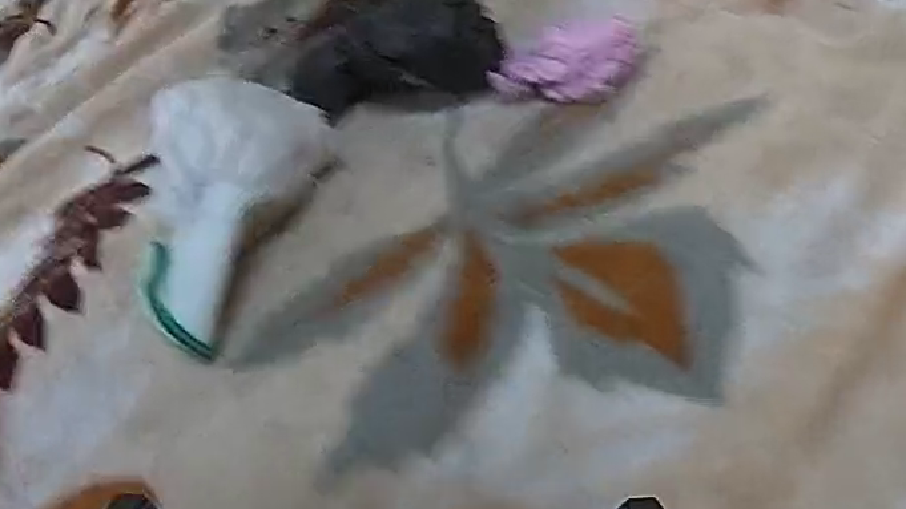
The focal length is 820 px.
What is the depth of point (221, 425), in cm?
24.7
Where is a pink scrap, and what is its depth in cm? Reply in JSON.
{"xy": [579, 59], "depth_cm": 25.6}
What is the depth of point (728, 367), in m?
0.19
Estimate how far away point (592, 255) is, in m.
0.23
